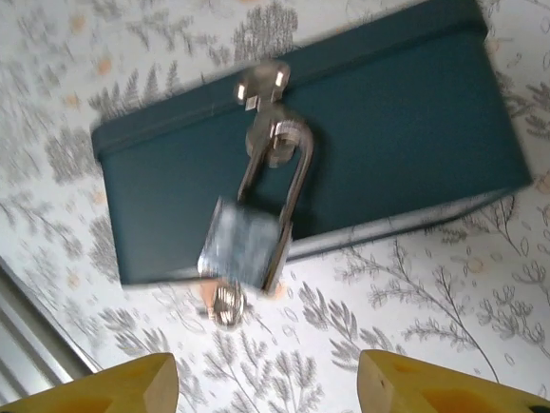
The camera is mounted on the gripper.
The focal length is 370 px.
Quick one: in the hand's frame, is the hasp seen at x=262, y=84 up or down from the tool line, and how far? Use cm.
6.1 centimetres up.
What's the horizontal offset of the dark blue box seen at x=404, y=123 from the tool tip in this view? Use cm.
5.0 centimetres right.
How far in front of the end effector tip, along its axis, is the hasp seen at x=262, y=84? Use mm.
86 millimetres.
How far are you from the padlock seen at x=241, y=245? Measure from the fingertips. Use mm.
48 millimetres.
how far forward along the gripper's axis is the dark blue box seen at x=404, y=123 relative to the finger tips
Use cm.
6.6 centimetres.
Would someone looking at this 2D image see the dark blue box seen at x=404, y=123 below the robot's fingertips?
No.
